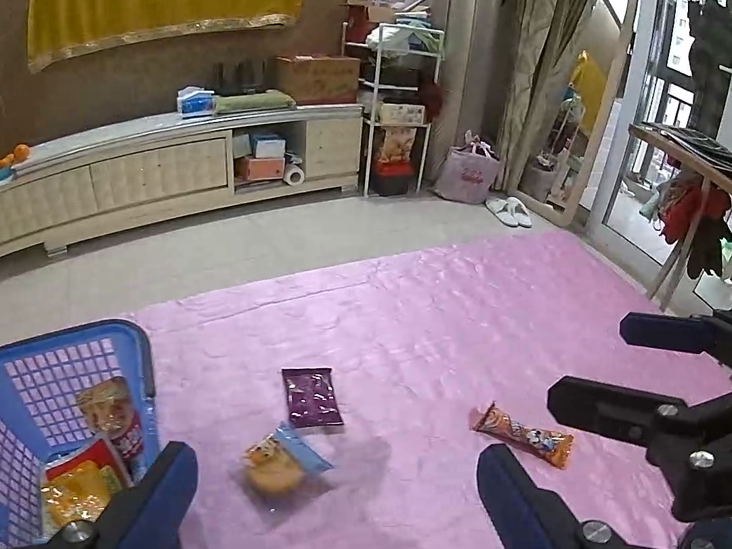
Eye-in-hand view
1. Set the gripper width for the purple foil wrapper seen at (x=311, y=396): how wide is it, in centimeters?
Just about 4.7 centimetres.
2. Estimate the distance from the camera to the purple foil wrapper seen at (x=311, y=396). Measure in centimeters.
I'd estimate 41.0 centimetres.
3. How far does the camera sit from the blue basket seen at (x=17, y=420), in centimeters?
Estimated at 28.9 centimetres.
